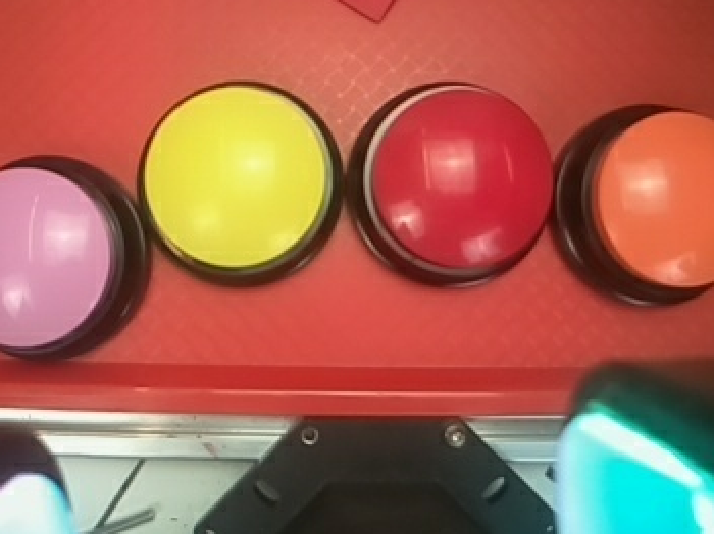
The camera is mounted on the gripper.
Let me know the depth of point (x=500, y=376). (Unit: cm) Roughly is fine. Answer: Roughly 29 cm.
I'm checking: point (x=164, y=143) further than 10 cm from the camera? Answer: Yep.
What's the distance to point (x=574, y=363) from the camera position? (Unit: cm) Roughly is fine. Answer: Its depth is about 30 cm.
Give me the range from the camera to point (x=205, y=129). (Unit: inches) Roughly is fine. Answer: Point (x=205, y=129) sits about 10 in away.
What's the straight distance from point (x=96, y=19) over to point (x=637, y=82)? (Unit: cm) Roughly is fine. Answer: roughly 25 cm
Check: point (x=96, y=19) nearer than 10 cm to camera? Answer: Nope.
